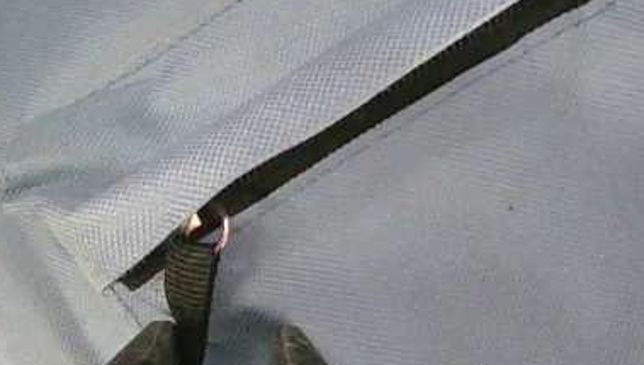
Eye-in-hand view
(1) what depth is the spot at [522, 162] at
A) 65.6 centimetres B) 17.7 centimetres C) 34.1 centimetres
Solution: B)
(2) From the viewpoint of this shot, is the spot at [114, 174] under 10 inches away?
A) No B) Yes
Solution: B)
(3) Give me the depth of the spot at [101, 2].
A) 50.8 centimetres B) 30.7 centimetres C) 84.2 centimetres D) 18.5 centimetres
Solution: D)
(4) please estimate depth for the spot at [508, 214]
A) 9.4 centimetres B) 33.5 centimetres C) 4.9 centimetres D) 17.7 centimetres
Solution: D)
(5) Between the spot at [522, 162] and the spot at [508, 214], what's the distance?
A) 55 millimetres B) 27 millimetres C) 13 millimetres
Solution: C)
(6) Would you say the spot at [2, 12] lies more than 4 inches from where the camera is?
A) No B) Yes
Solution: B)
